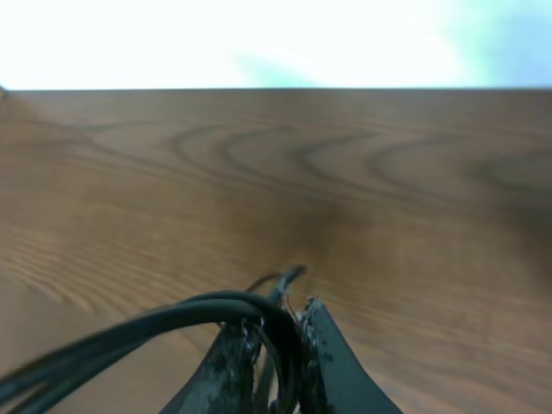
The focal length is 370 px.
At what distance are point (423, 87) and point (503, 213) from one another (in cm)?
17.2

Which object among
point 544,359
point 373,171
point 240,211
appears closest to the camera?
point 544,359

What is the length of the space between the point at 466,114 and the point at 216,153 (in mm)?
303

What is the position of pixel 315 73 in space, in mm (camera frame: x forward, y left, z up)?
(467, -50, 168)

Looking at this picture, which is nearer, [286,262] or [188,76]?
[286,262]

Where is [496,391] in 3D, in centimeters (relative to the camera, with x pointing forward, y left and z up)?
(29.4, -17.4, -14.6)

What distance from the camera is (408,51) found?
0.40 m

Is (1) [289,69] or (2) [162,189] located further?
(2) [162,189]

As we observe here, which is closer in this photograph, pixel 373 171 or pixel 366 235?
pixel 366 235

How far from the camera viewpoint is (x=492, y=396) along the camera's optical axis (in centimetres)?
29.4

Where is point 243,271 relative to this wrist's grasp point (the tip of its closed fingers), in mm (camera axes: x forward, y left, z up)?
(320, 36, -38)

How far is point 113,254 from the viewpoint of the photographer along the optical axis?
492mm

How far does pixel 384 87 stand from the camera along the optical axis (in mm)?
451

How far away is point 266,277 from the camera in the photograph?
40.2 cm

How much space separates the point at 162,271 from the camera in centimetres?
45.4

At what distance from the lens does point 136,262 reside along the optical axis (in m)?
0.47

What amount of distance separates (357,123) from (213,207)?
0.20 m

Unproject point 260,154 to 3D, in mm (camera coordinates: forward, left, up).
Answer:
(474, 20, 66)

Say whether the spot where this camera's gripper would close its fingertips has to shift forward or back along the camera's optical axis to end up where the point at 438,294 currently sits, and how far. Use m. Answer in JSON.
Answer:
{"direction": "forward", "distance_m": 0.242}

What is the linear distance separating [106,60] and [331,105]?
369 mm

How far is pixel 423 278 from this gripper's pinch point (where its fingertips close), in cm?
28.9

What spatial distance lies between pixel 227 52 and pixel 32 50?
1.239 ft

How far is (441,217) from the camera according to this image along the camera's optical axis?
364 mm

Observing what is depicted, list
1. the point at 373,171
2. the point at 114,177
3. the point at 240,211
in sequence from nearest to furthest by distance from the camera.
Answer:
the point at 373,171
the point at 240,211
the point at 114,177

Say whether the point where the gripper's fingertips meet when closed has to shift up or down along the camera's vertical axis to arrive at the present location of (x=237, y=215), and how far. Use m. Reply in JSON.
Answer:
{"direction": "up", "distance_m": 0.024}

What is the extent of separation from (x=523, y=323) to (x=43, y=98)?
0.84 m

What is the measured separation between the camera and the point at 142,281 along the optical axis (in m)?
0.46
